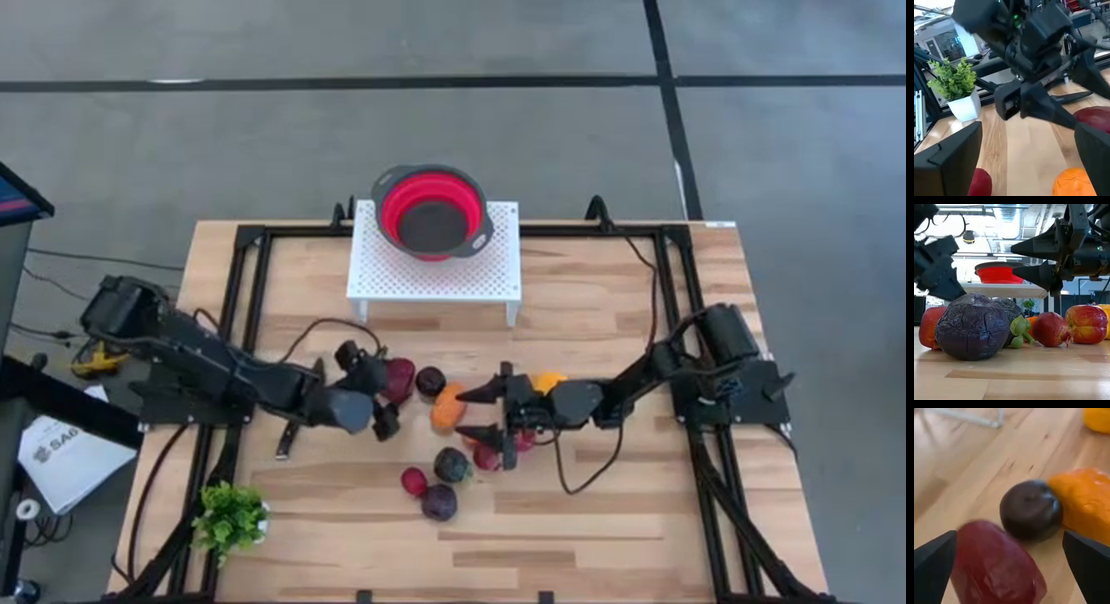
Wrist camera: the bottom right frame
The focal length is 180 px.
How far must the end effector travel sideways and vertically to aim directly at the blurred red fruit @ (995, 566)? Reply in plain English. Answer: 1.1 cm left and 1.9 cm down, then it's aligned.
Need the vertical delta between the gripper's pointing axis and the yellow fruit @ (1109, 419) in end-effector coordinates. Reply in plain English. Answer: Nudge it 8.9 cm up.
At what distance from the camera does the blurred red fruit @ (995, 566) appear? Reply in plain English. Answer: Maybe 11.4 cm.
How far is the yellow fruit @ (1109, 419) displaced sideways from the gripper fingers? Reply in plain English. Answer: It's 14.9 cm right.
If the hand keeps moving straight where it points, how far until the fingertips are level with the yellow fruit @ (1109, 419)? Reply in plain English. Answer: Roughly 18.0 cm ahead of the tips.
